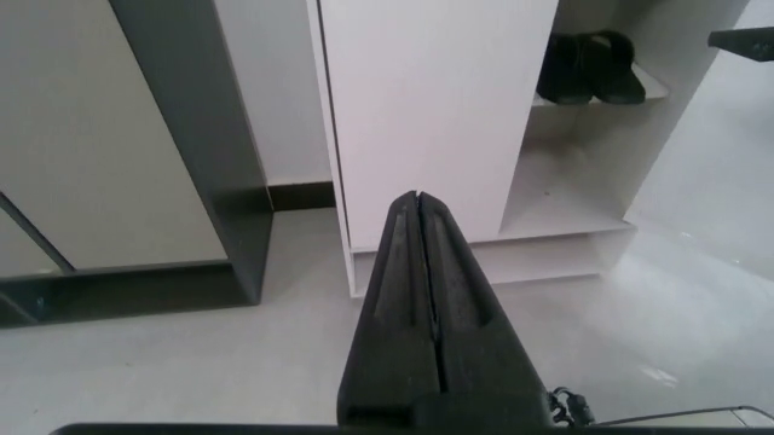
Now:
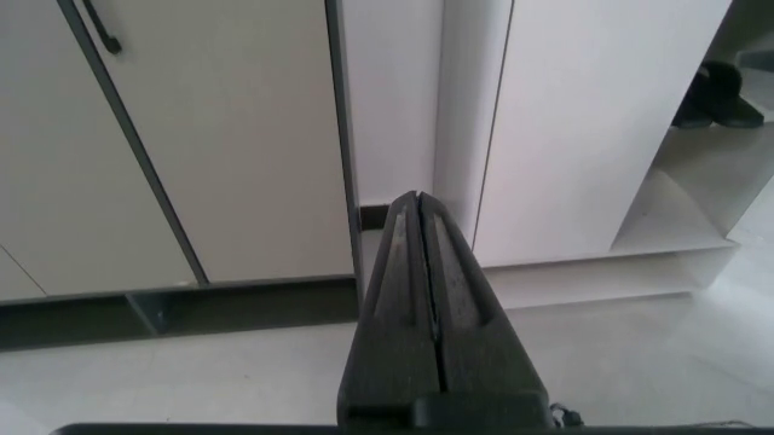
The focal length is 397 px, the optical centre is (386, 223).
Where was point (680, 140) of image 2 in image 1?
[589, 114]
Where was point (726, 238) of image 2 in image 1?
[622, 220]
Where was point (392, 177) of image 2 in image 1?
[296, 155]
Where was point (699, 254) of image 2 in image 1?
[603, 235]
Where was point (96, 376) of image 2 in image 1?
out of view
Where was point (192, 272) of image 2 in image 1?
[53, 261]
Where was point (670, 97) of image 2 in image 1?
[526, 71]
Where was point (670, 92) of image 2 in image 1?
[525, 65]
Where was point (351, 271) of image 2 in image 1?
[224, 256]
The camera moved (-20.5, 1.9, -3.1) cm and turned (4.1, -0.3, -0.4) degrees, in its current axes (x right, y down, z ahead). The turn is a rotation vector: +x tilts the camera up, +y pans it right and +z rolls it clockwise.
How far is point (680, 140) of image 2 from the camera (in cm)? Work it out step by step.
Same point in image 1: (589, 114)
Lens distortion: small
Corrected for the turn = (589, 114) rotated by (-4.1, 0.3, 0.4) degrees = (589, 145)
Shift in x = 589 - 680 = -91 px
Pixels from centre = 589 - 386 = 203 px
Depth = (focal length × move right - pixels from centre × move ahead) / shift = (397 × (-20.5) - 203 × (-3.1)) / (-91) = (-8138.5 - (-629.3)) / (-91) = -7509.2 / (-91) = 82.5 cm
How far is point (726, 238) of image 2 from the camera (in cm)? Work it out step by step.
Same point in image 1: (622, 220)
Lens distortion: small
Corrected for the turn = (622, 220) rotated by (-4.1, 0.3, 0.4) degrees = (625, 250)
Shift in x = 625 - 726 = -101 px
Pixels from centre = 625 - 386 = 239 px
Depth = (focal length × move right - pixels from centre × move ahead) / shift = (397 × (-20.5) - 239 × (-3.1)) / (-101) = (-8138.5 - (-740.9)) / (-101) = -7397.6 / (-101) = 73.2 cm
